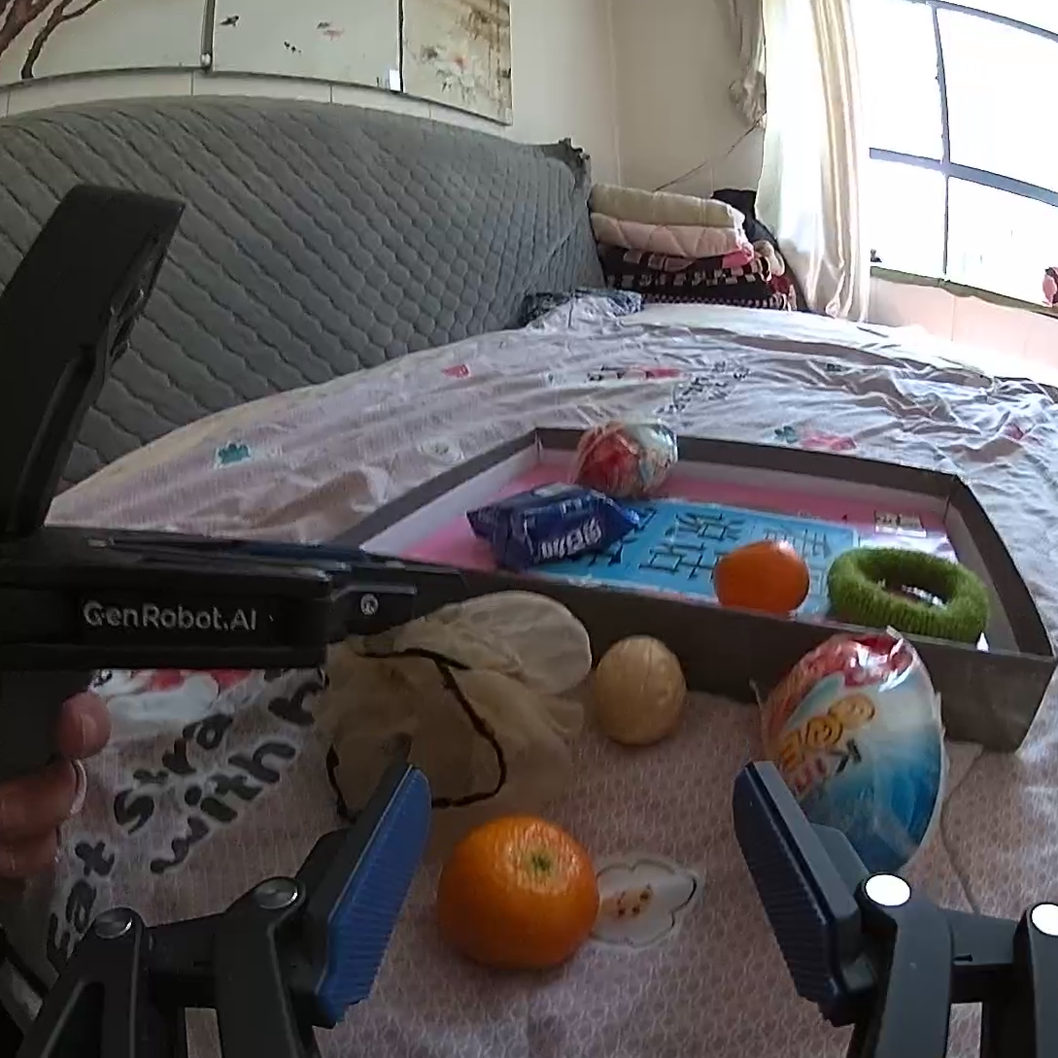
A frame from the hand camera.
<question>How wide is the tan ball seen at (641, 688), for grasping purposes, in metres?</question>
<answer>0.030 metres.</answer>
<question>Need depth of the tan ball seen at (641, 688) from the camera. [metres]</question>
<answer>0.179 metres.</answer>
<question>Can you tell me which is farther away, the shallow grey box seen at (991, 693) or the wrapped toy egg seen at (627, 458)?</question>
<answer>The wrapped toy egg.</answer>
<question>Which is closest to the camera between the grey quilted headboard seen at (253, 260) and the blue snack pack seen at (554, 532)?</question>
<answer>The blue snack pack.</answer>
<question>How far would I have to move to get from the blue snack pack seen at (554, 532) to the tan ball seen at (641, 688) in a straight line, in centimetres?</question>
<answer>12.6 centimetres.</answer>
